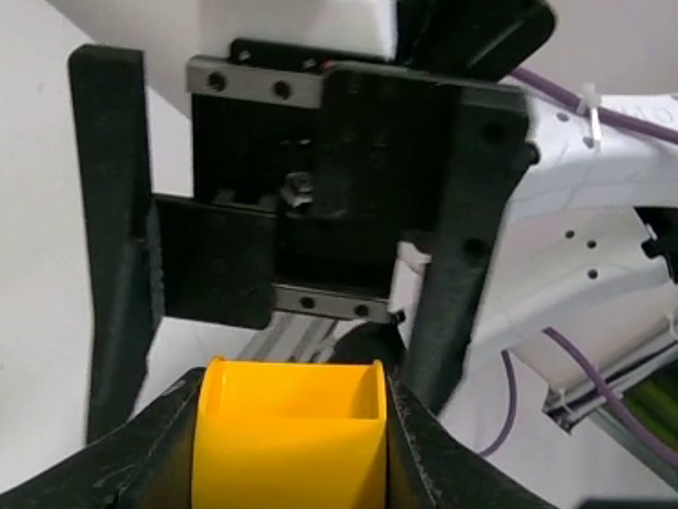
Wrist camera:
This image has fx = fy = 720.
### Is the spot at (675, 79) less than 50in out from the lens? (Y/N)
Y

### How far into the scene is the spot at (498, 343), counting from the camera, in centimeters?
Estimated at 56cm.

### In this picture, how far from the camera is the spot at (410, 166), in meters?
About 0.22m.

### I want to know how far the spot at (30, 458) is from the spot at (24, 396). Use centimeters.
5cm or so.

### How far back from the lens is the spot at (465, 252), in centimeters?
About 20cm from the camera.

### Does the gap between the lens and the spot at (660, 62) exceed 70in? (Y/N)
N

